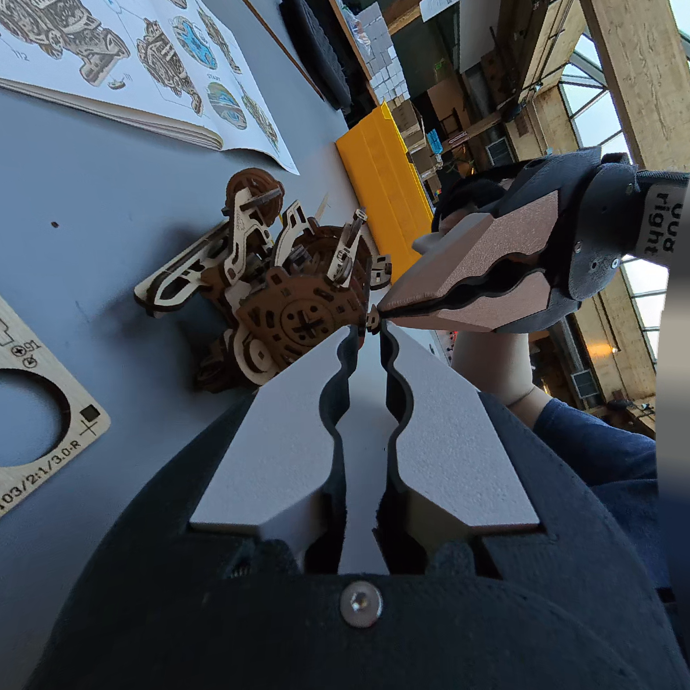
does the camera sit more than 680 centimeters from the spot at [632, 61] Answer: Nope.
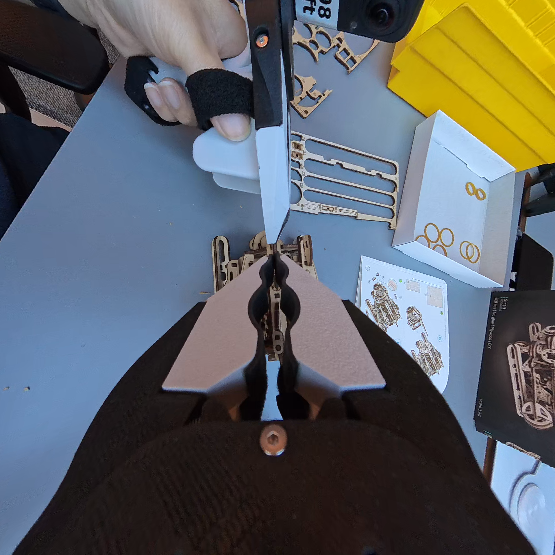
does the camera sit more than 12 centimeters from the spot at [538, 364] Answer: Yep.
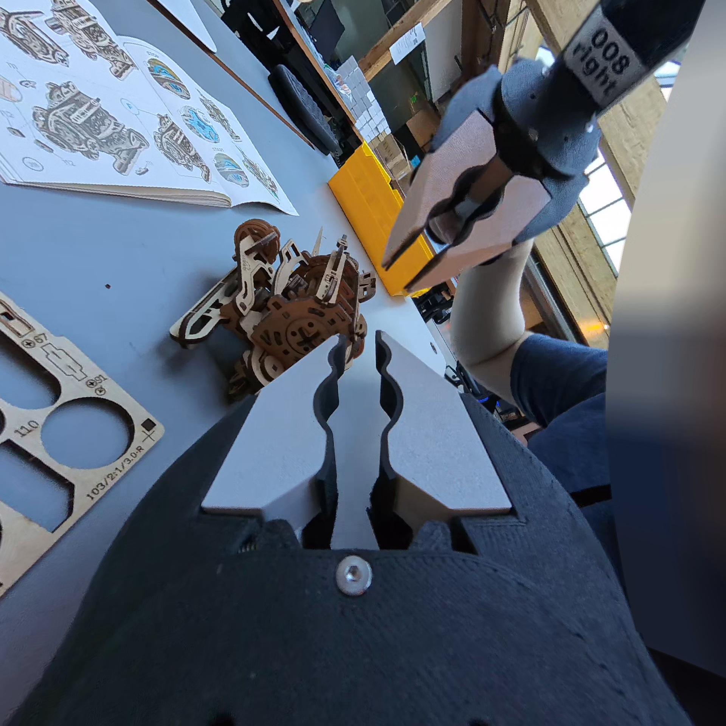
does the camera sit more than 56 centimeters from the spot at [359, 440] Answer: Nope.
